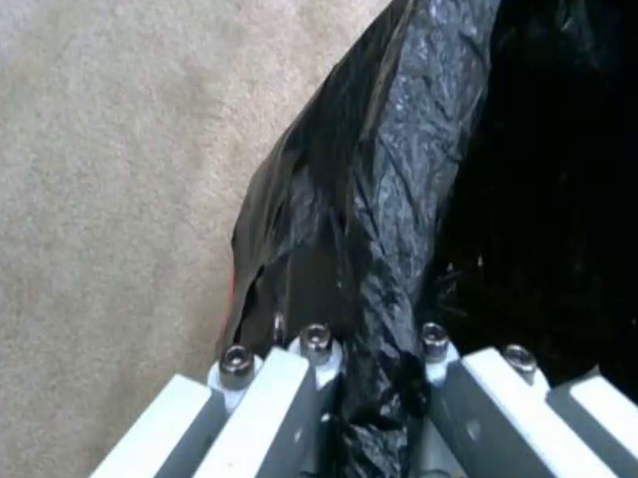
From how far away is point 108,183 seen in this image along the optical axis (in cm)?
38.3

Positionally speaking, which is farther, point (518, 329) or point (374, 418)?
point (518, 329)

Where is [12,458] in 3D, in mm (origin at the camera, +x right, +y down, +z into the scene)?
(-227, 122, 289)

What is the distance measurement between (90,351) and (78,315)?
0.087 feet

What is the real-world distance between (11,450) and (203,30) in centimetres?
38.1

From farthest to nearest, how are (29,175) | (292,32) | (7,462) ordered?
(292,32)
(29,175)
(7,462)

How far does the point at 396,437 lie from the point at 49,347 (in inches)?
13.21

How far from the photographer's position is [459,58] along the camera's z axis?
0.11m

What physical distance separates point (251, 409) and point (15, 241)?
35.8 cm

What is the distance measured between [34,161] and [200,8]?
9.59 inches

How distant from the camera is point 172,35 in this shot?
47.0cm

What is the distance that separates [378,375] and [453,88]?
0.06 m

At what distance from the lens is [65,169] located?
1.215 ft

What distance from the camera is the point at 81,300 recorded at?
1.119 feet

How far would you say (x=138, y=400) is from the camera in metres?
0.34

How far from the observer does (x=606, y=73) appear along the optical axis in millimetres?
183

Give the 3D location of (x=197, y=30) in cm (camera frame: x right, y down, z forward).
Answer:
(-14.9, -19.1, 48.7)

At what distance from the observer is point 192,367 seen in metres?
0.36

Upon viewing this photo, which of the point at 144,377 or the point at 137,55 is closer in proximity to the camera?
the point at 144,377

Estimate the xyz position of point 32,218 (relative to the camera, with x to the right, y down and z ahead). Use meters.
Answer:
(-0.252, -0.014, 0.345)

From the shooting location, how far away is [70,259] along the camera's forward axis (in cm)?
34.7

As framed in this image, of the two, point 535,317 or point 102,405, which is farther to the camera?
point 102,405

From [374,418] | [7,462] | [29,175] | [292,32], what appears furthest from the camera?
[292,32]
